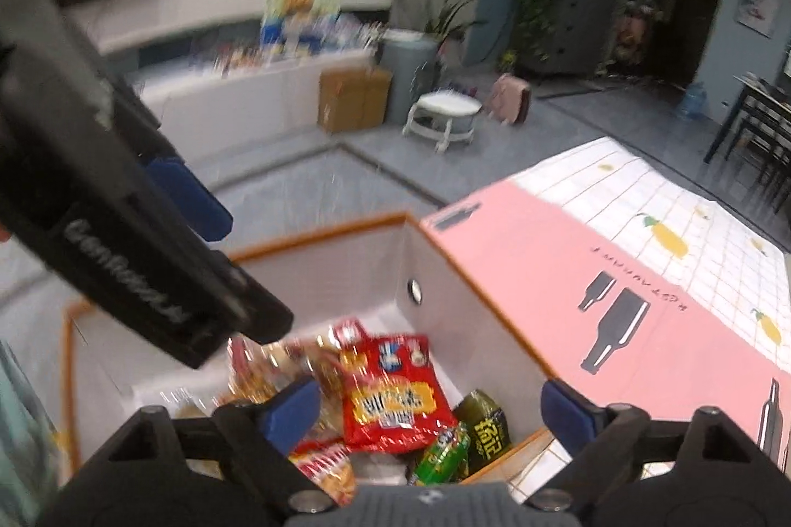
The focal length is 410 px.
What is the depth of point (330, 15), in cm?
151.2
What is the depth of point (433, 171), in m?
1.48
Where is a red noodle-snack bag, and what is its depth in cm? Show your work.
Position in the image: (397, 409)
Edges: (344, 396), (441, 392)
Span in pixels = √((441 − 344)² + (396 − 392)²) = 97 px
Physical span ≈ 7.4 cm
Depth = focal length × physical span ÷ span in pixels = 410 × 7.4 ÷ 97 = 31.3 cm
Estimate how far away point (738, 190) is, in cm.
225.4
